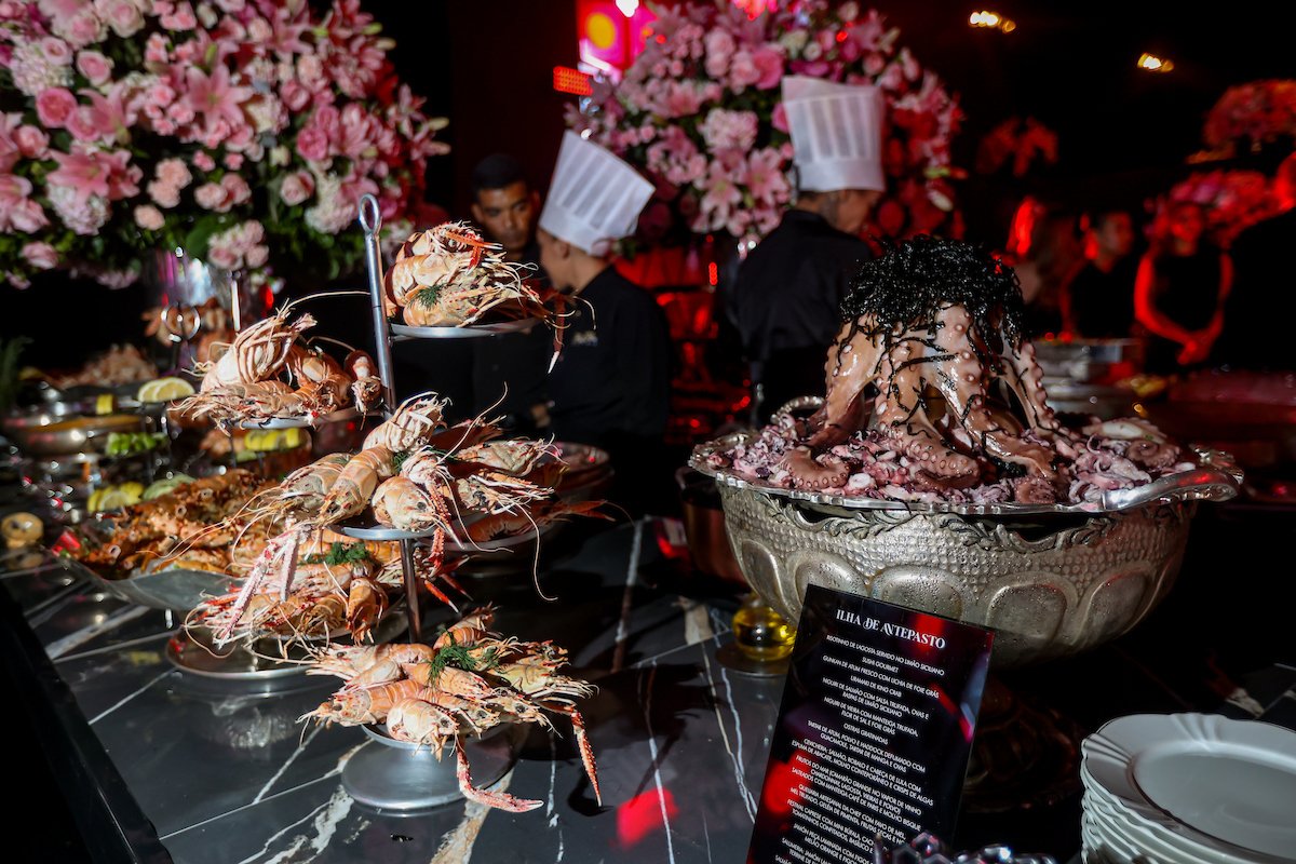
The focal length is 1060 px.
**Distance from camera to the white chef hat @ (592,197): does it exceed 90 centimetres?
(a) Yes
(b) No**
a

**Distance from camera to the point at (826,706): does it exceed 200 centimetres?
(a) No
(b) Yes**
a

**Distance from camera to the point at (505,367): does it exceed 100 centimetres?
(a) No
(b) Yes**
b

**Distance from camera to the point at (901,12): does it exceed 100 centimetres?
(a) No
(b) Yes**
b

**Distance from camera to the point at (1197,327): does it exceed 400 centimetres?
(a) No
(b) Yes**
a

